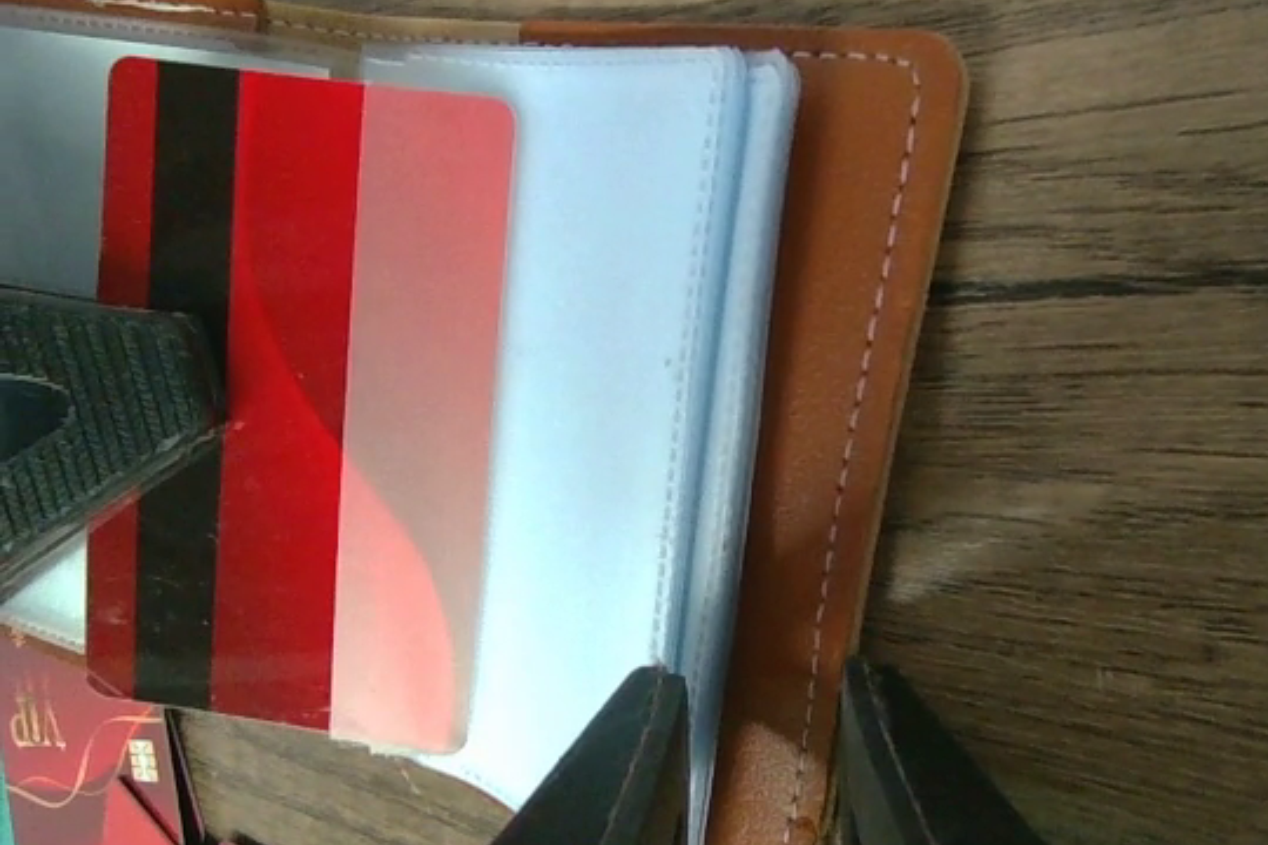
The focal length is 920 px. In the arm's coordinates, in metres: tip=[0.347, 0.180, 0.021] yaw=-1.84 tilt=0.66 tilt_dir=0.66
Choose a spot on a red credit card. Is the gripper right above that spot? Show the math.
Red credit card: at (294, 580)
Where the gripper would land: (773, 714)
Offset right in the image ≈ -0.064 m
Offset up in the image ≈ 0.008 m
Image right, in the arm's axes = (cos(yaw), sin(yaw)) = (cos(-1.84), sin(-1.84)) = (-0.266, -0.964)
Image up, in the arm's axes = (-sin(yaw), cos(yaw)) = (0.964, -0.266)
Move = offset right · image right + offset up · image up = -0.064 · (-0.266, -0.964) + 0.008 · (0.964, -0.266) = (0.025, 0.060) m
Goal = tip + move = (0.347, 0.180) + (0.025, 0.060) = (0.372, 0.240) m
Length of the move = √(0.025² + 0.060²) = 0.065 m
Lined up (within 0.02 m)? 0.065 ≥ 0.02, so no
